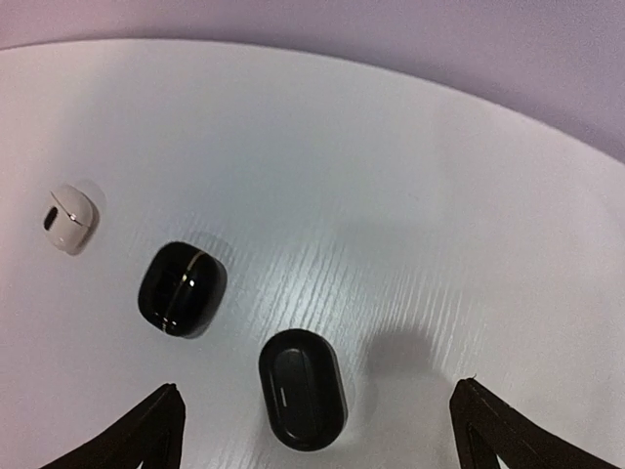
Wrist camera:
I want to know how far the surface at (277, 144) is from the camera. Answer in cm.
Relative to the camera, the surface at (277, 144) sits at a depth of 22.1 cm.
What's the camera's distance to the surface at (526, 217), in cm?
From where the picture was taken, the surface at (526, 217) is about 19.0 cm away.
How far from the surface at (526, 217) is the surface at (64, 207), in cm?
Measured in 3D, the distance from the surface at (64, 207) to the surface at (526, 217) is 32.7 cm.
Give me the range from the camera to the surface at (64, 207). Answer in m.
The surface at (64, 207) has a depth from the camera of 0.201 m.
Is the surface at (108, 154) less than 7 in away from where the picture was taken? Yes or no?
No
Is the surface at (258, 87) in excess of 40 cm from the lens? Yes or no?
No
